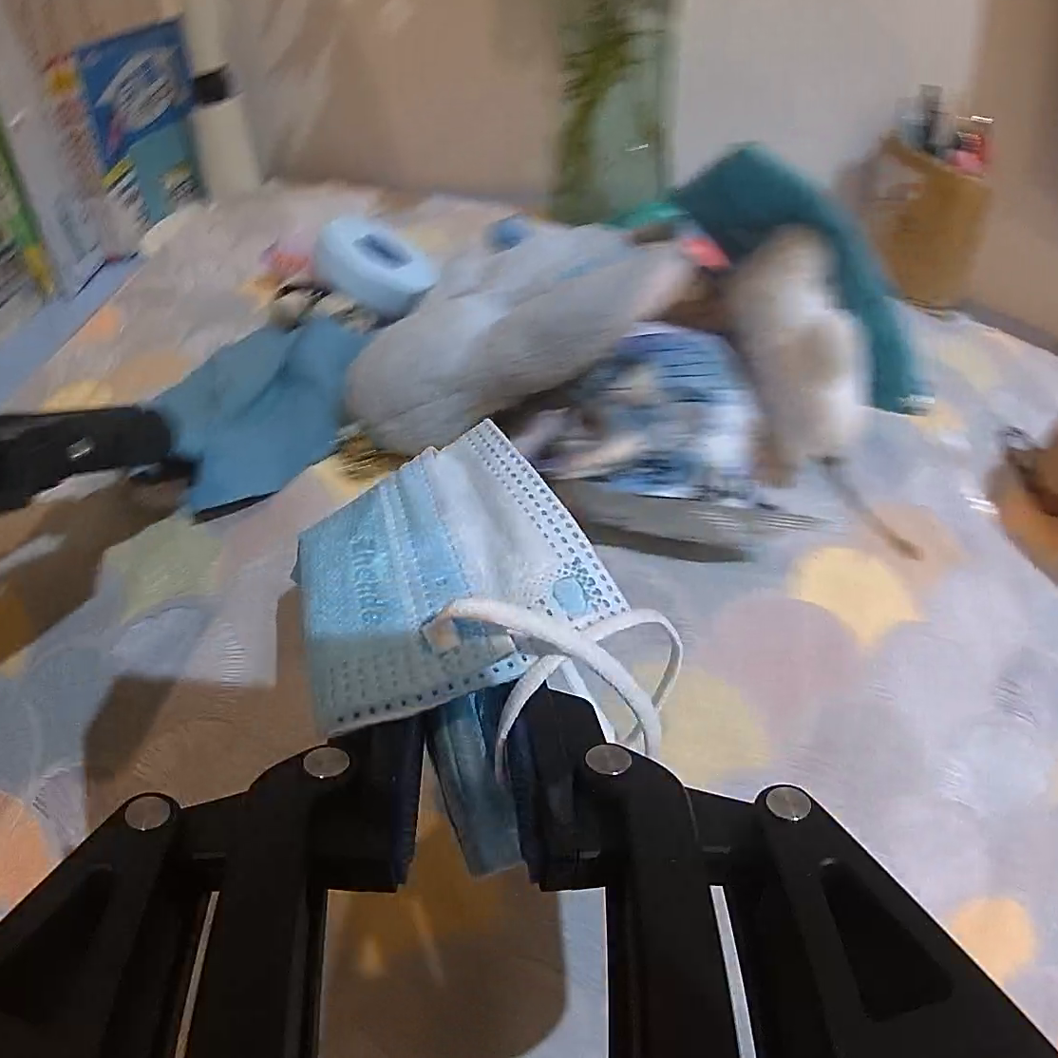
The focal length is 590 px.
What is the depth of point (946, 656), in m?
0.151
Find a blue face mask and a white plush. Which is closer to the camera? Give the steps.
Blue face mask: at (457, 580), depth: about 10.4 cm
White plush: at (805, 349), depth: about 17.9 cm
Comparison: 10.4 < 17.9
Closer to the camera: blue face mask
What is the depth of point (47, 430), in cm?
11.8
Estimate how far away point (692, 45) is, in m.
0.307
